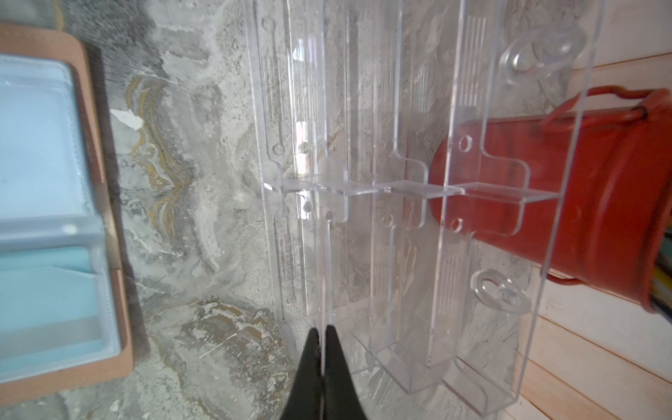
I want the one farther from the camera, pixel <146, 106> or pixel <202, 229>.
Pixel <202, 229>.
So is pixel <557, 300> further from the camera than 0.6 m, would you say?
No.
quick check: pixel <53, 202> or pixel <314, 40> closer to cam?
Pixel <53, 202>.
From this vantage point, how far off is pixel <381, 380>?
About 0.226 m.
